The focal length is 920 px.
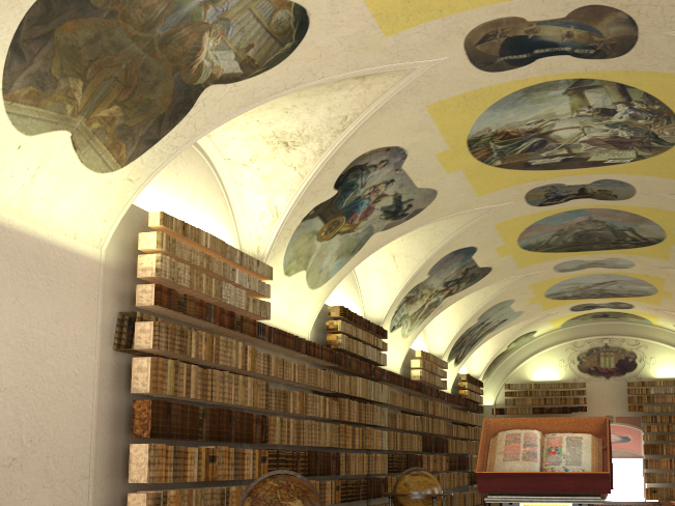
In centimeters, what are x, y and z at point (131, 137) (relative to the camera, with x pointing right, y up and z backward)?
(-251, 140, -1141)

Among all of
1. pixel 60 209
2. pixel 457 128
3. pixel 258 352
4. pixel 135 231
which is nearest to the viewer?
pixel 60 209

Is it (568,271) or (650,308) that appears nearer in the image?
(568,271)

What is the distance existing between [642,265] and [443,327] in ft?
22.1

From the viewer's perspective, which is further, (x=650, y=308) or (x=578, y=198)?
(x=650, y=308)

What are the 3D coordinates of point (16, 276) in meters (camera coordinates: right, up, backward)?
(-3.49, -0.26, -10.12)

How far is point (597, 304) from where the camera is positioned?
114 ft

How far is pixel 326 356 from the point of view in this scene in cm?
1832

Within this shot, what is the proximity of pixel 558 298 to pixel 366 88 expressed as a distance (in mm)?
20622

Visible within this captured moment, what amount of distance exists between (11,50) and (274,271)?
26.2 feet

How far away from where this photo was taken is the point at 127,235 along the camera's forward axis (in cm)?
1259

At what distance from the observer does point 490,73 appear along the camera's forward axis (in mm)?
14254

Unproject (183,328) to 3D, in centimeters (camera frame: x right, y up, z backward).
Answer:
(-209, -102, -1252)

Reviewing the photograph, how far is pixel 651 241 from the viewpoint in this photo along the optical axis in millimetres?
24206

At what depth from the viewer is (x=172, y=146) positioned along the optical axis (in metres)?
12.2

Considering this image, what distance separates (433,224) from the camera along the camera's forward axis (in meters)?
21.4

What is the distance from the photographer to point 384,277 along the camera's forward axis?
2298cm

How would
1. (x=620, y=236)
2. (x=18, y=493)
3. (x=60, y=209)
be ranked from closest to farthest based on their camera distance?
(x=18, y=493)
(x=60, y=209)
(x=620, y=236)

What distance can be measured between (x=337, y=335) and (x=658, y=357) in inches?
902

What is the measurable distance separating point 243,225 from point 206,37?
18.0 feet

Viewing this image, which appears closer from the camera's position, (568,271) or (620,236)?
(620,236)

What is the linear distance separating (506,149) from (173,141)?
7655 mm

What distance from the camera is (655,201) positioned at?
67.5ft
